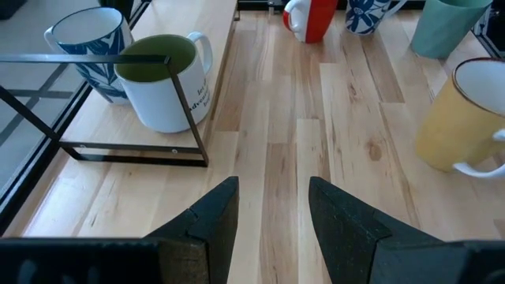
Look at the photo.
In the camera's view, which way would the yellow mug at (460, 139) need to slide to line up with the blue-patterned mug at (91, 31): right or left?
left
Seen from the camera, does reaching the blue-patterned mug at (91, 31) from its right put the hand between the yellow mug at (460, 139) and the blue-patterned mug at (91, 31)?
yes
